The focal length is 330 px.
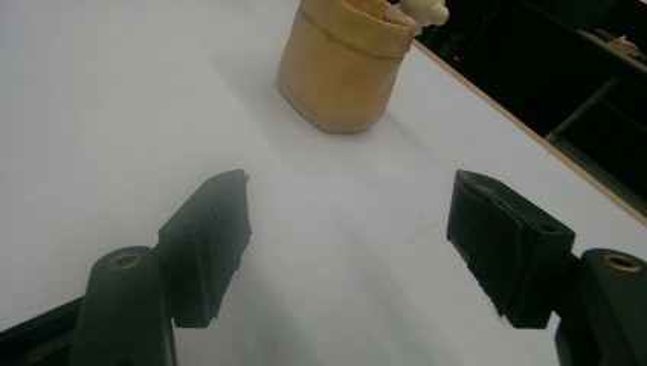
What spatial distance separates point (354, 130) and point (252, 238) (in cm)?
11.9

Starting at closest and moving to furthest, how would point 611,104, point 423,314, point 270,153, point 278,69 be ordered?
1. point 423,314
2. point 270,153
3. point 278,69
4. point 611,104

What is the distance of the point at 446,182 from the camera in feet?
0.806

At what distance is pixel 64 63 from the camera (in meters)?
0.181

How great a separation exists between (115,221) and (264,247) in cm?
6.1

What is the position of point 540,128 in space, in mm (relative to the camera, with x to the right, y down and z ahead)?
(972, -245, 1460)

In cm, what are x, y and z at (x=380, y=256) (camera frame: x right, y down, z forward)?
(3.0, 3.8, 17.2)

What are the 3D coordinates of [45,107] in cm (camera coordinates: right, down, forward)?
(-13.2, -3.6, 15.6)

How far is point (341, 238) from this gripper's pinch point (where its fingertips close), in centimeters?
6.1

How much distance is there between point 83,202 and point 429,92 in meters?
0.327

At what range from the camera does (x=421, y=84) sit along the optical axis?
1.195 ft

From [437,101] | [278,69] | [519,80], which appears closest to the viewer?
[278,69]

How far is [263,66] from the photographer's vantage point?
0.856ft

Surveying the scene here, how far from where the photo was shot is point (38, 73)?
0.169 m

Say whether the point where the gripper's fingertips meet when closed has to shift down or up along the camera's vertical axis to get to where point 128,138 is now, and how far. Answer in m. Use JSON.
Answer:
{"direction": "up", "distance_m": 0.031}

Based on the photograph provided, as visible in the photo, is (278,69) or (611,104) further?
(611,104)

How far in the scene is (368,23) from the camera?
0.610ft

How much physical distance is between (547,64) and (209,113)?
1619 millimetres

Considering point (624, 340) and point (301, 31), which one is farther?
point (301, 31)

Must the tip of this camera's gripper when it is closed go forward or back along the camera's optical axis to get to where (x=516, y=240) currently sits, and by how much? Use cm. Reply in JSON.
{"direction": "back", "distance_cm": 3.9}

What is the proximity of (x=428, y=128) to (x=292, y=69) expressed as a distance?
0.456ft

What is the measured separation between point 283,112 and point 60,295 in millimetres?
159

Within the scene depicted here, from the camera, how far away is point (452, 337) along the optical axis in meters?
0.154

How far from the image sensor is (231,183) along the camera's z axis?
91 millimetres

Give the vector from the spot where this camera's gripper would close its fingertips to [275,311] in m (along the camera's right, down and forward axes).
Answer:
(-0.028, 0.043, 0.019)

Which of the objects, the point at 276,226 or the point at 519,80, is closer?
the point at 276,226

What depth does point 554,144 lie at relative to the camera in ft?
4.696
